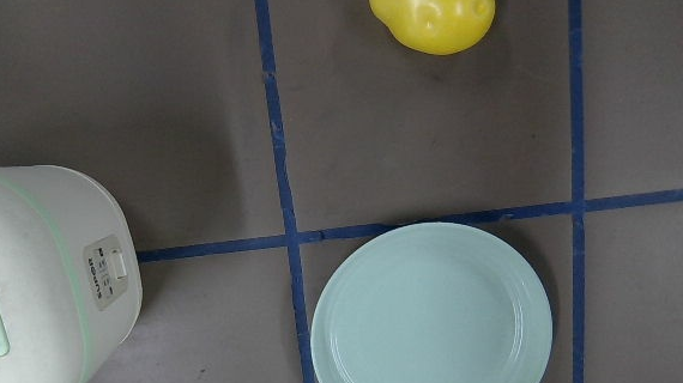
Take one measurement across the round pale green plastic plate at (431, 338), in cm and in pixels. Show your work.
True span ≈ 20.2 cm
Edges: (312, 336), (551, 336)
Span in pixels = 551 - 312 = 239 px
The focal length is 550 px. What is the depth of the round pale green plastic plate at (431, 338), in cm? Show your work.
Depth = focal length · true span / span in pixels = 550 · 20.2 / 239 = 46.5 cm
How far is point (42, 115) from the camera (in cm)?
45.2
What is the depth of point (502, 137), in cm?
44.8
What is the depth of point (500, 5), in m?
0.42
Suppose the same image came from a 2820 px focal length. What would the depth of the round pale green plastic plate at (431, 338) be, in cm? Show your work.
Depth = focal length · true span / span in pixels = 2820 · 20.2 / 239 = 238.3 cm
